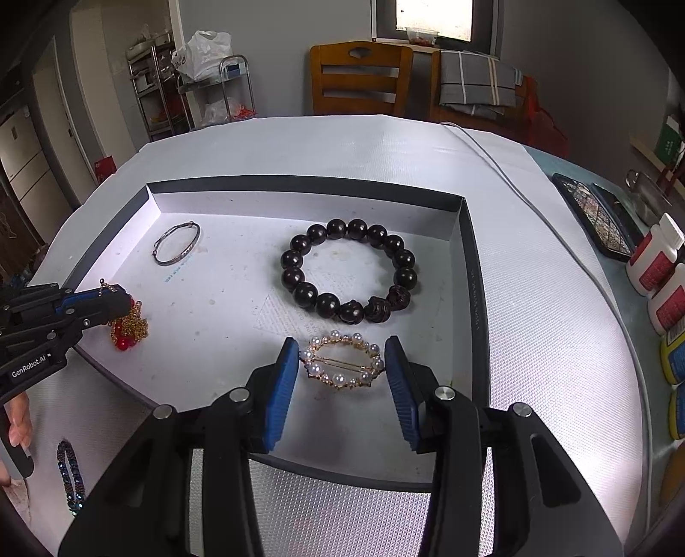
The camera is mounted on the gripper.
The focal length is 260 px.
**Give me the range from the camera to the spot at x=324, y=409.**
Approx. 11.8 cm

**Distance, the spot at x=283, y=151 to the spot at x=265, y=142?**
Approx. 5.2 cm

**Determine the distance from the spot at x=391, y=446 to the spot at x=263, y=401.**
Approx. 7.0 cm

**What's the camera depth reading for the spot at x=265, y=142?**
Approx. 32.7 cm

